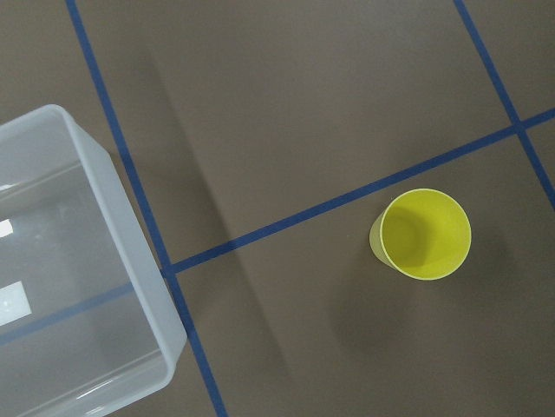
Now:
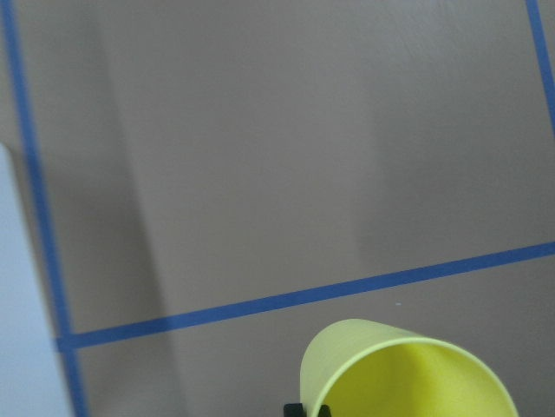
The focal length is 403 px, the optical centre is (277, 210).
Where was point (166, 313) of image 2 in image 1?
[232, 237]
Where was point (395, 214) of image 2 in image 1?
[374, 139]
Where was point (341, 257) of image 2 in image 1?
[342, 177]
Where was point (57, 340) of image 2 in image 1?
[161, 270]
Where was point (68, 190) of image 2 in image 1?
[150, 170]
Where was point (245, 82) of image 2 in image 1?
[251, 74]
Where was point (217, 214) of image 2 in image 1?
[251, 165]
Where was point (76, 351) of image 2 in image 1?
[176, 275]
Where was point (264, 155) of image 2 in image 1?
[274, 119]
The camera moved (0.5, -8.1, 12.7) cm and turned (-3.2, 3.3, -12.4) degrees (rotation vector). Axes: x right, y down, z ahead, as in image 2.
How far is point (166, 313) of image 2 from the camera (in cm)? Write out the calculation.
Match in image 1: (232, 237)
Lens distortion: small
With the camera's turn undone = (232, 237) rotated by (3.2, -3.3, 12.4) degrees = (206, 202)
Parallax in y = 202 - 313 = -111 px
Pixels from centre = 202 - 210 = -8 px
Depth = (focal length * move down - pixels from centre * move ahead) / parallax = (403 * (-8.1) - (-8) * 12.7) / (-111) = (-3264.3 - (-101.6)) / (-111) = -3162.7 / (-111) = 28.5 cm
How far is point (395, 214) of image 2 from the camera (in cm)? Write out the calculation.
Match in image 1: (374, 139)
Lens distortion: small
With the camera's turn undone = (374, 139) rotated by (3.2, -3.3, 12.4) degrees = (366, 137)
Parallax in y = 137 - 214 = -77 px
Pixels from centre = 137 - 210 = -73 px
Depth = (focal length * move down - pixels from centre * move ahead) / parallax = (403 * (-8.1) - (-73) * 12.7) / (-77) = (-3264.3 - (-927.1)) / (-77) = -2337.2 / (-77) = 30.4 cm
